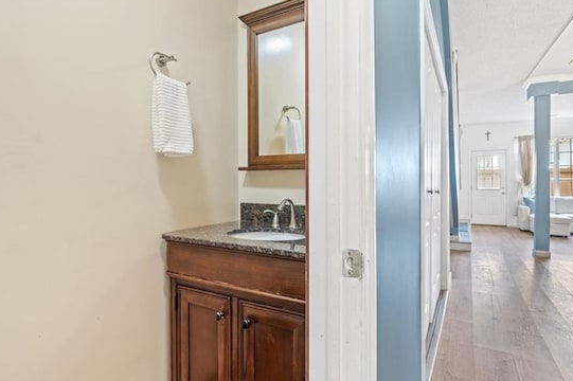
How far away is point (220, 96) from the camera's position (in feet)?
6.26

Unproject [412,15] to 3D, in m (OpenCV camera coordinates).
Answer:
(0.47, -0.66, 1.22)

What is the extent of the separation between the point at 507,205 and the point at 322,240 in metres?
8.80

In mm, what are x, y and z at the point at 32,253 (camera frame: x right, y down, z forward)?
(-857, 214, 1181)

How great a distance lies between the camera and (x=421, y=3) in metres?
1.37

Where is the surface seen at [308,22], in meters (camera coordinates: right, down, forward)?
(0.05, -0.36, 0.71)

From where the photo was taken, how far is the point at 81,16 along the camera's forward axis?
130 centimetres

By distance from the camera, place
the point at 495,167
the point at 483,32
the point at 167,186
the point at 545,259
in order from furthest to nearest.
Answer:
the point at 495,167, the point at 545,259, the point at 483,32, the point at 167,186

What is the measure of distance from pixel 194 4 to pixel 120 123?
77 cm

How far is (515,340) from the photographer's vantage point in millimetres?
2153

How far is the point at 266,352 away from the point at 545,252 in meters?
4.99

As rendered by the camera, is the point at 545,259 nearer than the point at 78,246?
No

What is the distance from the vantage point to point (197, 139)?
5.79ft

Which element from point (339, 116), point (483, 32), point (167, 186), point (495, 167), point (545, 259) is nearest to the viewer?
point (339, 116)

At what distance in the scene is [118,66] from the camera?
55.4 inches

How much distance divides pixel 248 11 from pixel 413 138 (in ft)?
4.36

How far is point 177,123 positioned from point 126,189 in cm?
36

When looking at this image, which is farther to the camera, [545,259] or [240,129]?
[545,259]

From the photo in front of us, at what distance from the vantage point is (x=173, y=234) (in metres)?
1.53

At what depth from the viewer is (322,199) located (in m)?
0.70

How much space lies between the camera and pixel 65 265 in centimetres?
126

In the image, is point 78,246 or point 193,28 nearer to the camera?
point 78,246

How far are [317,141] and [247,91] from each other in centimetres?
141
